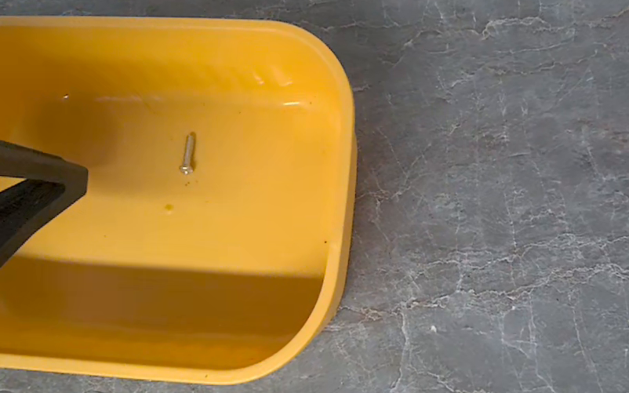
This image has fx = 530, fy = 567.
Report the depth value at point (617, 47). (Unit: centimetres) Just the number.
28.9
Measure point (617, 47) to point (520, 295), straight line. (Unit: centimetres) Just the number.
15.4
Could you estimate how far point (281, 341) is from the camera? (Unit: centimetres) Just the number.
30.4
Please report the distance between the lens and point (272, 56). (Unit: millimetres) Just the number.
302
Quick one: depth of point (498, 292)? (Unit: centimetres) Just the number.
27.9
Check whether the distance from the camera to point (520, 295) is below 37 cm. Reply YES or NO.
YES
